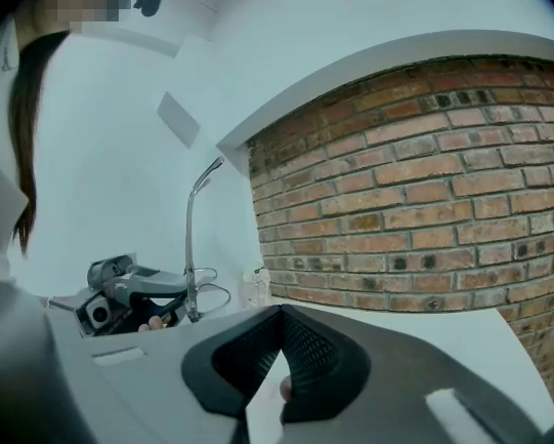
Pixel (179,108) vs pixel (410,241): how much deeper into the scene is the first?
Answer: 19.9 cm
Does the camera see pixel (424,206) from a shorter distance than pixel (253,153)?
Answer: Yes
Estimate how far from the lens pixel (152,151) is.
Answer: 50.3 cm
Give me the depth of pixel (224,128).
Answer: 53.1 cm
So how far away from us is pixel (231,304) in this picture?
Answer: 56.1 cm
